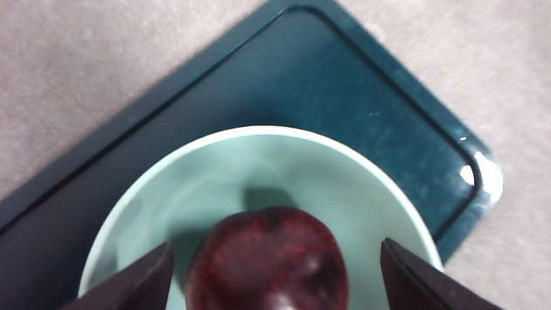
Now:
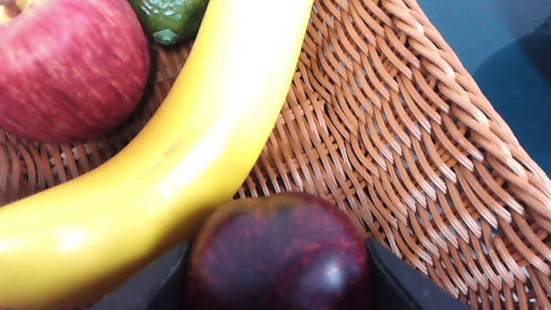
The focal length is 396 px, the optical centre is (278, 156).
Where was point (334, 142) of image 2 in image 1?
out of view
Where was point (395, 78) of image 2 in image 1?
out of view
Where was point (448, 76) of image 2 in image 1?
out of view
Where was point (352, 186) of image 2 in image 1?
out of view
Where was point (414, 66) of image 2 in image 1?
out of view
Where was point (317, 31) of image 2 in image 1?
out of view
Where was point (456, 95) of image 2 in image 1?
out of view
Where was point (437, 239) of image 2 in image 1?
out of view
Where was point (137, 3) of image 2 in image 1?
out of view
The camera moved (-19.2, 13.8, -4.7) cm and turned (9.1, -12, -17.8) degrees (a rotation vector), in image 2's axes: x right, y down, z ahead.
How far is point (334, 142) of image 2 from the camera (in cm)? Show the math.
In image 1: out of view, so can't triangulate
Depth by eye ≈ 19.2 cm
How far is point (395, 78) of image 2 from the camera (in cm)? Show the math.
In image 1: out of view, so can't triangulate
Depth by eye ≈ 16.1 cm
